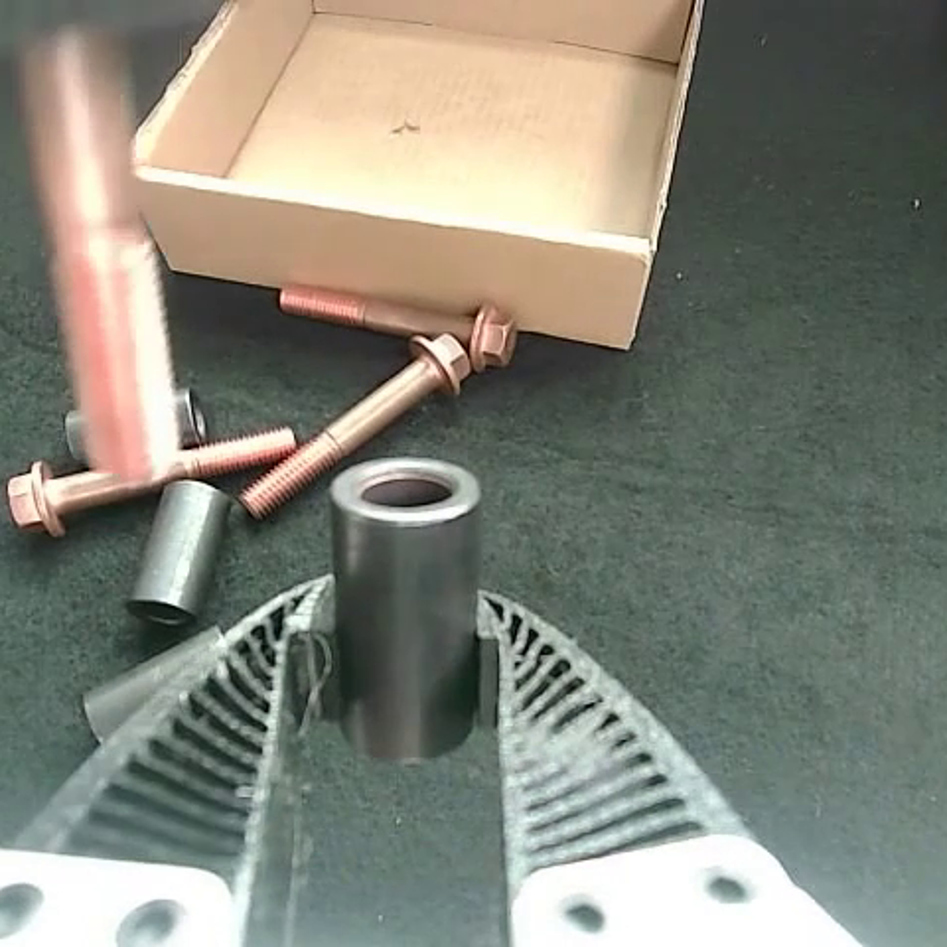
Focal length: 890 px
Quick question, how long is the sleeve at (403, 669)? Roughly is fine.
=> around 41 mm
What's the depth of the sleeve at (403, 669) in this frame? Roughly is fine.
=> It's roughly 116 mm from the lens.
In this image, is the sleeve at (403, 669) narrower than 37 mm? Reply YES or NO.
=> YES
